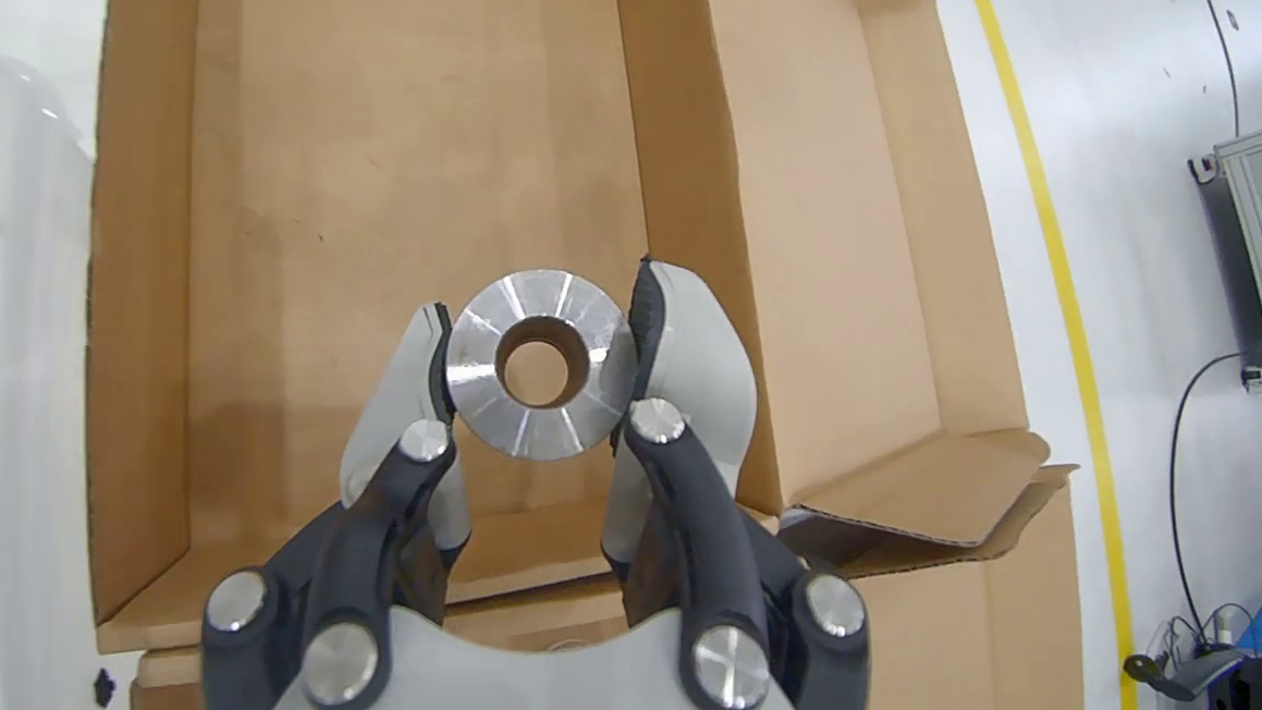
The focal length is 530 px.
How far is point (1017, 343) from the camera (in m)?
1.233
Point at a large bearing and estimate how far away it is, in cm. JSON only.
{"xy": [550, 305], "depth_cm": 11.7}
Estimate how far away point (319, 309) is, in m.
0.215
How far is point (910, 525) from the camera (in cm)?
17.3
